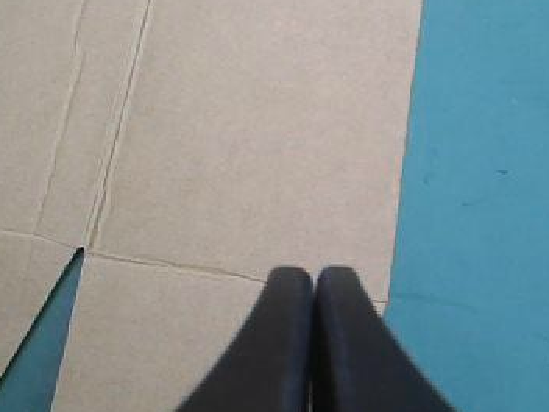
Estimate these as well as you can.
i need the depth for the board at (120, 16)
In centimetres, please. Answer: About 26.7 cm.
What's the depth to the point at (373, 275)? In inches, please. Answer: Approximately 10.2 in.
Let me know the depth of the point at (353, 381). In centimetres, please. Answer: Roughly 8.8 cm from the viewpoint.
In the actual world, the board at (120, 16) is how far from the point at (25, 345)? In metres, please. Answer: About 0.112 m.
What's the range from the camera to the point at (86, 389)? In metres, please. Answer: Close to 0.244 m.
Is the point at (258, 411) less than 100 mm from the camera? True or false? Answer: True.
